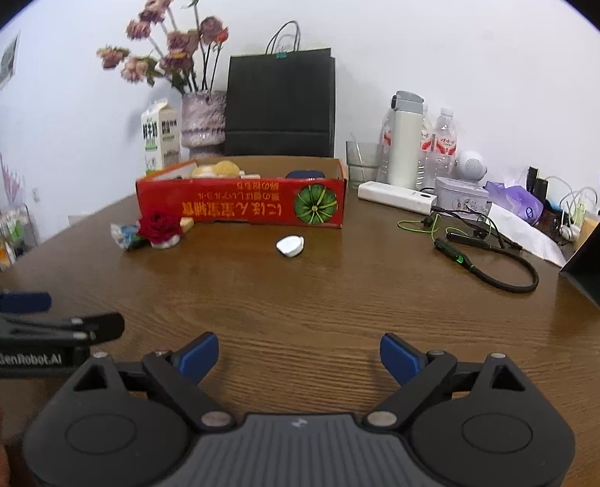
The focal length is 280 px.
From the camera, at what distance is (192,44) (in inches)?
19.30

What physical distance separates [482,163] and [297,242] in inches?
21.42

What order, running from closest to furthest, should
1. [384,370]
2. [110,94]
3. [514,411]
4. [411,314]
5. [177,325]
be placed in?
1. [514,411]
2. [384,370]
3. [177,325]
4. [411,314]
5. [110,94]

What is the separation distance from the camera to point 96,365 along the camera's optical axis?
0.06 meters

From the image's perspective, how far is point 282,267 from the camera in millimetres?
296

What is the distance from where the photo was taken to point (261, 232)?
1.242ft

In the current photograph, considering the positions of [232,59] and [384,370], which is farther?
[232,59]

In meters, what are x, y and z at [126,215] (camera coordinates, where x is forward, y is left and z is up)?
(0.472, 0.335, 0.062)

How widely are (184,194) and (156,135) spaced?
333mm

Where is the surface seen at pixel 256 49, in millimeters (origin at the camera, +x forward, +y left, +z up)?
(627, 116, 532)

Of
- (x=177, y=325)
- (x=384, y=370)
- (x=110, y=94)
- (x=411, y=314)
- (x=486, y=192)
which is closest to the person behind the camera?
(x=384, y=370)

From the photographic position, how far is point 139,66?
0.50 metres

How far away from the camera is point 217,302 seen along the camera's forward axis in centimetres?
23.7

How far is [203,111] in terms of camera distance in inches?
24.25

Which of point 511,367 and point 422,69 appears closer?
point 511,367

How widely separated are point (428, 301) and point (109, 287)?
0.33m

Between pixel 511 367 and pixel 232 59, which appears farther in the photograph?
pixel 232 59

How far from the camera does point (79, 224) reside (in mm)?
444

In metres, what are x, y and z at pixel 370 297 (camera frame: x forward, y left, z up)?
(0.250, -0.064, -0.049)

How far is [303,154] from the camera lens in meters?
0.62

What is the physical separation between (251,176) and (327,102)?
230 millimetres

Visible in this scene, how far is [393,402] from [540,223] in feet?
2.31

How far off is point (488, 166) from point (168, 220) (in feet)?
2.44
